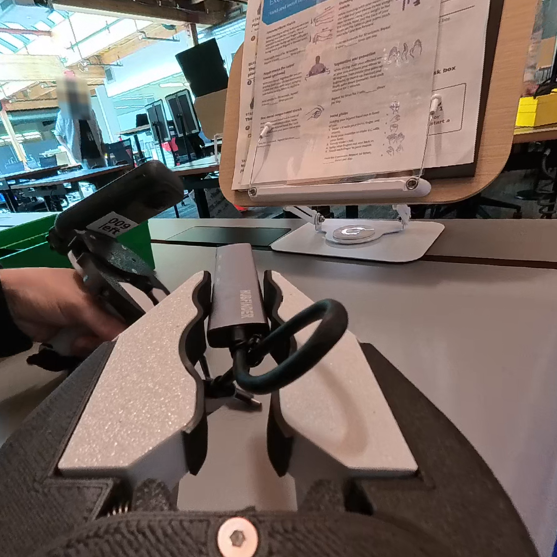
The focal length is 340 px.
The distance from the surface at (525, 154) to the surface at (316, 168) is 139.1cm.
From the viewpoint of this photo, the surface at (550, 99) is 141.1cm away.
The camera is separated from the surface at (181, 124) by 284.1cm.
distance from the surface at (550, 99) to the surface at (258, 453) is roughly 171.3cm
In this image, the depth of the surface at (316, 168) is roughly 42.9cm.
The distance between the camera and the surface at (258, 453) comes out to 20.7cm.
